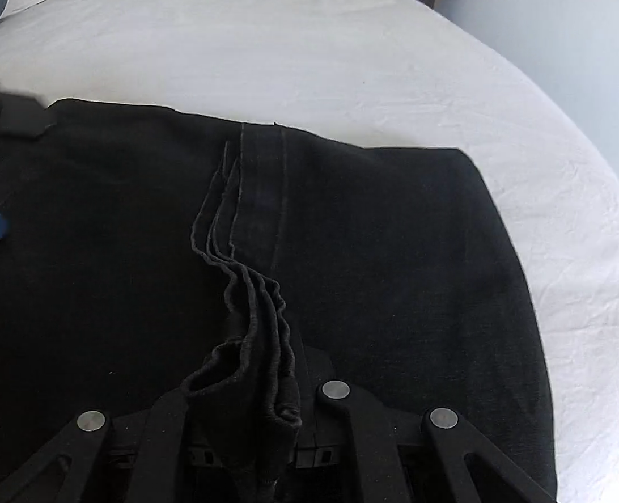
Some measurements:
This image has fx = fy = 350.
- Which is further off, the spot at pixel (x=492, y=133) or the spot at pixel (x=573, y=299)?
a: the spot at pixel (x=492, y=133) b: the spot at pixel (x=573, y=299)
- a: the spot at pixel (x=492, y=133)
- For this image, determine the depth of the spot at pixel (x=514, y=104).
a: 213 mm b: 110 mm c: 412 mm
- c: 412 mm
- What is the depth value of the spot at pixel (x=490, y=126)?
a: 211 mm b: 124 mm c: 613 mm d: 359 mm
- d: 359 mm
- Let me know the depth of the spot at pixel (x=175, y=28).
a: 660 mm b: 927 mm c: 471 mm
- c: 471 mm
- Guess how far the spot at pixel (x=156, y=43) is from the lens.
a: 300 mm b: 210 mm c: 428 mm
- c: 428 mm
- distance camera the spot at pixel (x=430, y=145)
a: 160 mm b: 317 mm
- b: 317 mm
